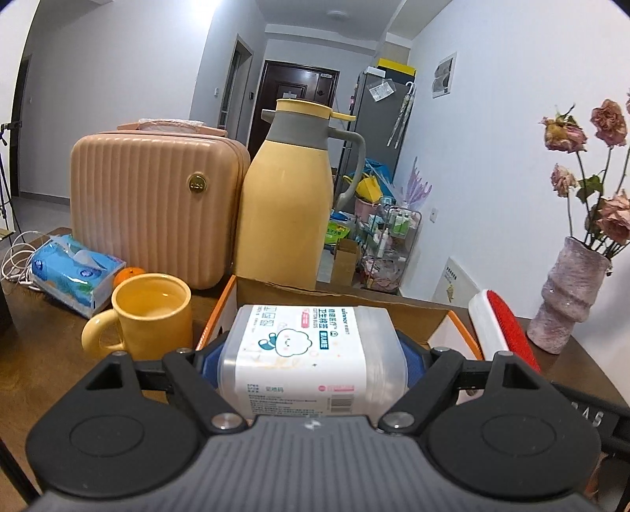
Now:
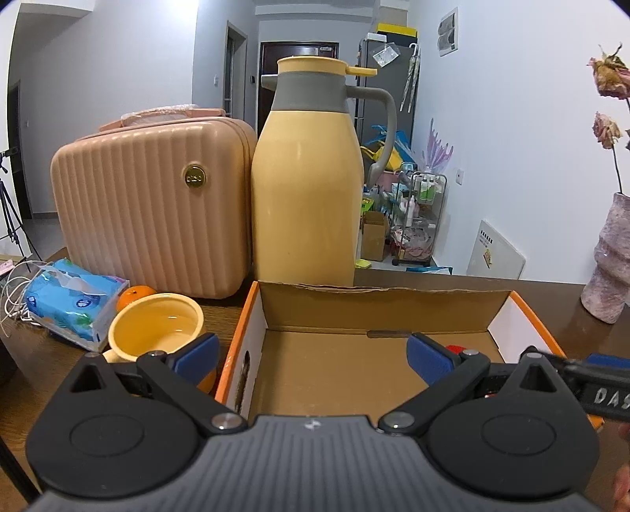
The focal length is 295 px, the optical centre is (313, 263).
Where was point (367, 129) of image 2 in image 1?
[352, 160]
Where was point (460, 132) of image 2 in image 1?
[440, 173]
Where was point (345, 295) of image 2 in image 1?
[305, 296]
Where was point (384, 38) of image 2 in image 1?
[383, 73]
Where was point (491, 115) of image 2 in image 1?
[470, 159]
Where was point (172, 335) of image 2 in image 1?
[161, 309]
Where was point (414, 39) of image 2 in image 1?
[411, 78]
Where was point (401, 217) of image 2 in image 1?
[373, 248]
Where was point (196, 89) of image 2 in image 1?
[197, 97]
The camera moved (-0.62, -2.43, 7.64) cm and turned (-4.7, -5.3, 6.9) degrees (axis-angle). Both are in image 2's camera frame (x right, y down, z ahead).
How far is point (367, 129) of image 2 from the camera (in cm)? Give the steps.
Same point in image 1: (352, 160)
Lens distortion: too large to triangulate
Estimated depth: about 252.7 cm
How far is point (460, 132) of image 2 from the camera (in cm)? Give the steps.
Same point in image 1: (440, 173)
Lens distortion: too large to triangulate
Estimated depth: about 151.7 cm
